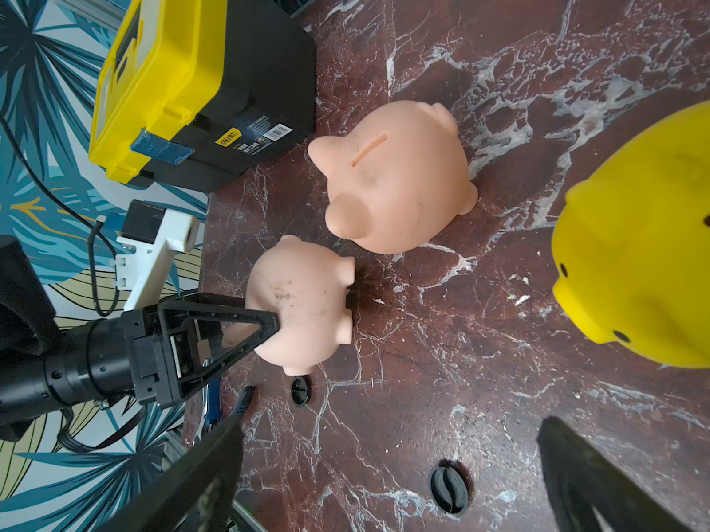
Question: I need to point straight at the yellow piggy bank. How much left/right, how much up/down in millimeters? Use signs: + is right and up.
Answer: (+108, +47)

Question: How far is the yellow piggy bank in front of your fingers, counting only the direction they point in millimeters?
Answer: 40

